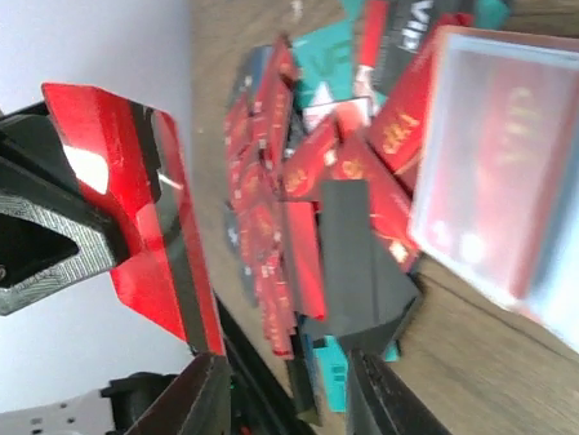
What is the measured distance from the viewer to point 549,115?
0.556 feet

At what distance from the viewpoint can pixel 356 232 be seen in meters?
0.303

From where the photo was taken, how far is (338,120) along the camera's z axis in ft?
1.058

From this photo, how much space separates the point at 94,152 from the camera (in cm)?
14.0

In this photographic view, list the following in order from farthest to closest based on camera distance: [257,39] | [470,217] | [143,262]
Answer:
[257,39] → [470,217] → [143,262]

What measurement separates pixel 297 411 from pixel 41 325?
51.1 cm

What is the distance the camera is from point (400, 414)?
6.9 centimetres

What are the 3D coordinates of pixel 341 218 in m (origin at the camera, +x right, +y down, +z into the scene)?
(0.032, 0.001, 0.317)

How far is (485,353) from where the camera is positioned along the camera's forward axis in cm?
22.9

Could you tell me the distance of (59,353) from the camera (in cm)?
78.4

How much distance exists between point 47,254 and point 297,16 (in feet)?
0.856

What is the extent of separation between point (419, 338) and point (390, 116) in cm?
12.0

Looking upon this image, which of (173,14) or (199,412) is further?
(173,14)

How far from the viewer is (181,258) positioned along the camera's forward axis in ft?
0.449

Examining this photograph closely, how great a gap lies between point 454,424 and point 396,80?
17.7 cm

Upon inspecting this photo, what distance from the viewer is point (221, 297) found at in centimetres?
64.1

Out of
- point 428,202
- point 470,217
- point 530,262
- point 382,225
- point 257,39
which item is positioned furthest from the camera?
point 257,39

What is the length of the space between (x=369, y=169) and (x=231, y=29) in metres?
0.300

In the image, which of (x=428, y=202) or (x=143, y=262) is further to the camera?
(x=428, y=202)

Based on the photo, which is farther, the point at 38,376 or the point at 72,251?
the point at 38,376

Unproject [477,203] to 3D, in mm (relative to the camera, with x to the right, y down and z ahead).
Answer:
(75, -6, 201)

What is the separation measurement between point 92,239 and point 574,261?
0.520 ft

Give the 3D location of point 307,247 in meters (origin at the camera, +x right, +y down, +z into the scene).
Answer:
(0.013, 0.021, 0.359)
